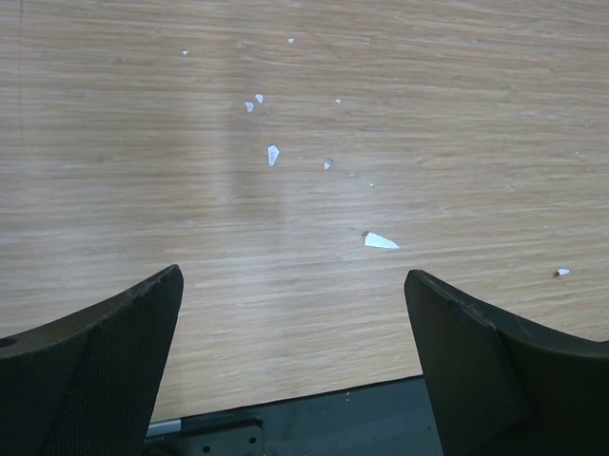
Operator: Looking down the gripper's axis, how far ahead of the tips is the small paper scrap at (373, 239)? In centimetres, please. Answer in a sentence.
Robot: In the gripper's forward direction, the gap from the tips to the small paper scrap at (373, 239) measures 12.8 centimetres.
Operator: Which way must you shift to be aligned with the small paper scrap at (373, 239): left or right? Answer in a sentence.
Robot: To bring the tool in line with the small paper scrap at (373, 239), nudge it right.
